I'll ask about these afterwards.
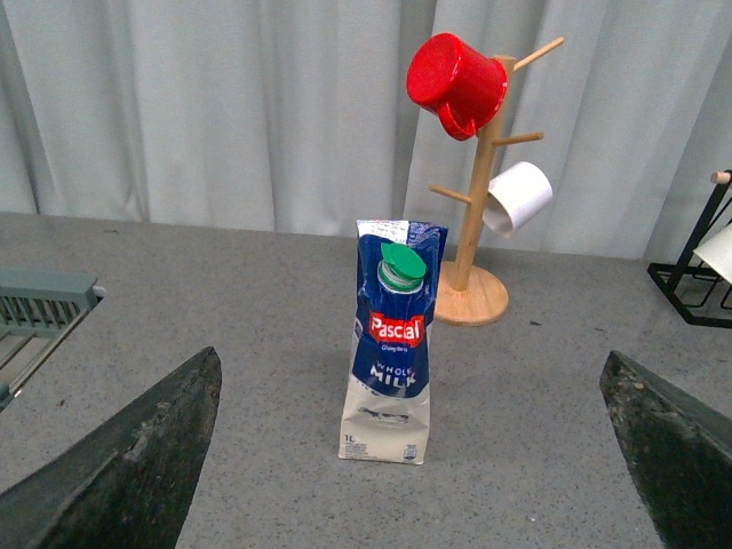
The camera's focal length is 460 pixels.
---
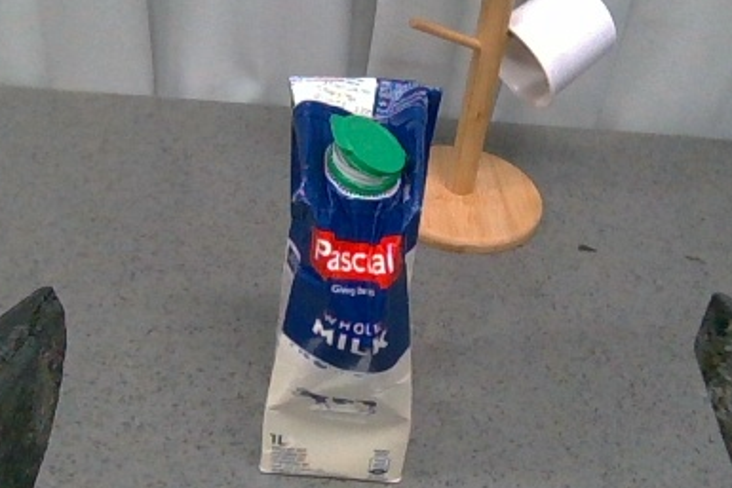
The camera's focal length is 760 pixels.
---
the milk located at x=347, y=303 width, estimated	53 millimeters
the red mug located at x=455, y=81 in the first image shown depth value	395 millimeters
